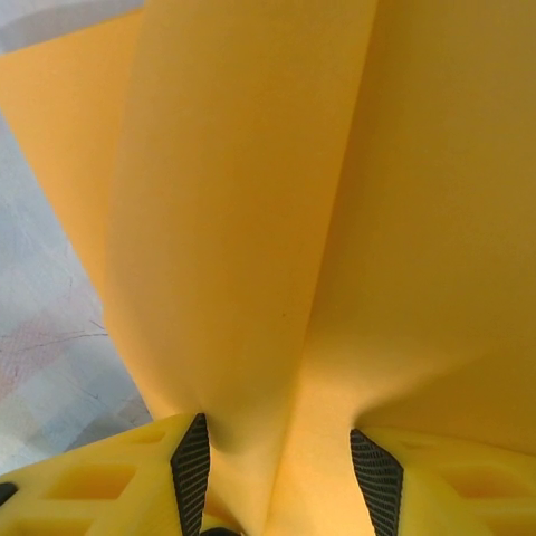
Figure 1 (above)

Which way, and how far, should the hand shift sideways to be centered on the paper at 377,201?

0.012 metres right

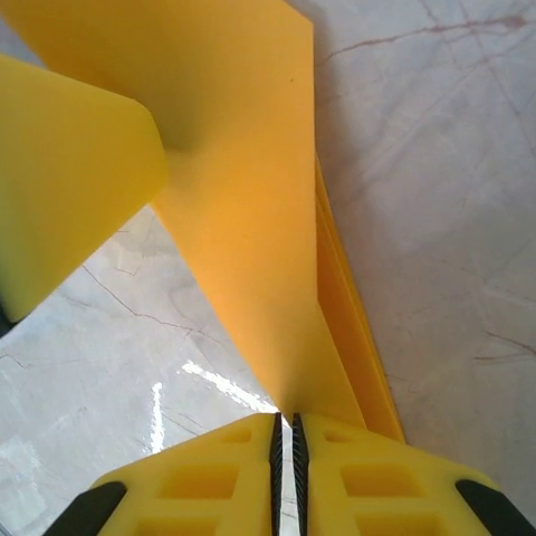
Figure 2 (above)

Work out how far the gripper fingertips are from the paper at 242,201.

Approx. 0.050 metres

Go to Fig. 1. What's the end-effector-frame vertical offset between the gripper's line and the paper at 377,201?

0.054 metres up

